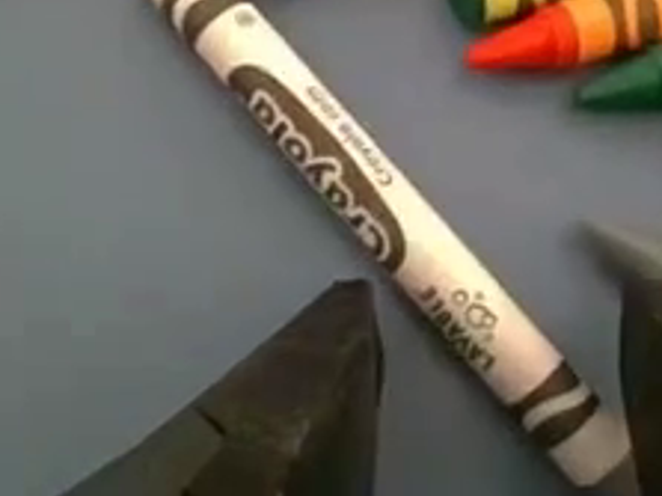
How far into the scene is pixel (515, 340), counting from the camera?
approximately 10.7 centimeters

Where along the depth axis is the white crayon at (360, 206), counting from the camera?
approximately 11.0 centimeters

i need the depth for pixel (420, 340)
approximately 11.1 centimeters

distance from pixel (233, 197) to the white crayon at (360, 206)?
approximately 1.5 centimeters

